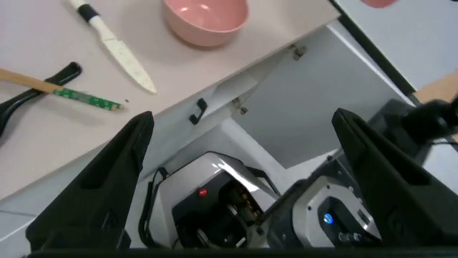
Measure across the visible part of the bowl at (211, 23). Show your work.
Physical size ~ 12.4 cm
Opposite edges: (168, 23), (245, 23)
Size in the image = 245 - 168 = 77 px
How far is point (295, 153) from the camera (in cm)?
107.4
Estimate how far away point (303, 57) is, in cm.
74.3
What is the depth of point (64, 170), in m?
0.282
